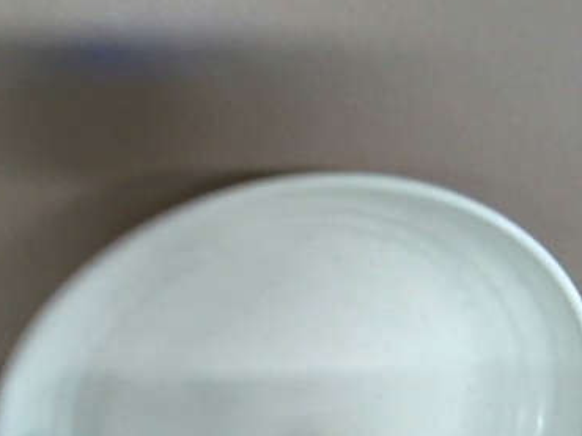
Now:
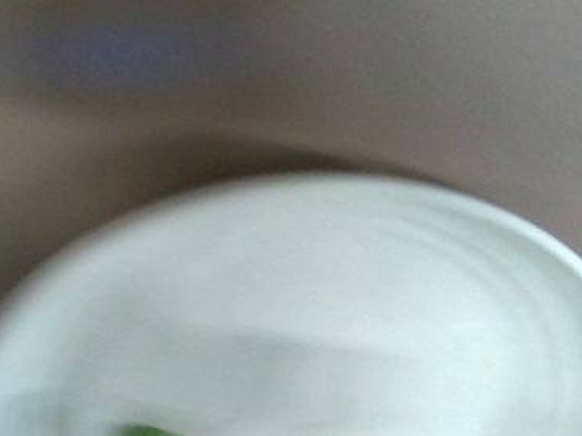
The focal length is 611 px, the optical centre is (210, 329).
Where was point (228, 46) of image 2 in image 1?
[173, 95]
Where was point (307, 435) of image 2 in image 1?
[307, 428]
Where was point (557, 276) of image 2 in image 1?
[487, 236]
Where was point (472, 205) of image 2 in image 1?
[397, 186]
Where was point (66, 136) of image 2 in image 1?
[52, 190]
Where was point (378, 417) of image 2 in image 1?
[367, 400]
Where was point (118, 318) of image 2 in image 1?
[119, 342]
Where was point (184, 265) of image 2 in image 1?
[168, 284]
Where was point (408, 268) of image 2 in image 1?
[361, 256]
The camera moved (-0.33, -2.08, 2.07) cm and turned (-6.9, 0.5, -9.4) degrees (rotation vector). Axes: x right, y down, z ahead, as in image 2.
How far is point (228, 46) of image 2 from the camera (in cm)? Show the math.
Match in image 1: (173, 95)
Lens distortion: small
Corrected for the turn = (173, 95) rotated by (6.9, -0.5, 9.4) degrees = (213, 3)
Shift in y = 3 − 46 = -43 px
Pixels from centre = 3 − 329 = -326 px
Depth = (focal length × move down − pixels from centre × move ahead) / shift = (611 × (-2.08) − (-326) × 2.07) / (-43) = (-1270.88 − (-674.82)) / (-43) = -596.06 / (-43) = 13.9 cm
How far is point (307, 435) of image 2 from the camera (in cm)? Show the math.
Match in image 1: (307, 428)
Lens distortion: small
Corrected for the turn = (307, 428) rotated by (6.9, -0.5, 9.4) degrees = (289, 368)
Shift in y = 368 − 435 = -67 px
Pixels from centre = 368 − 329 = 39 px
Depth = (focal length × move down − pixels from centre × move ahead) / shift = (611 × (-2.08) − 39 × 2.07) / (-67) = (-1270.88 − 80.73) / (-67) = -1351.61 / (-67) = 20.2 cm
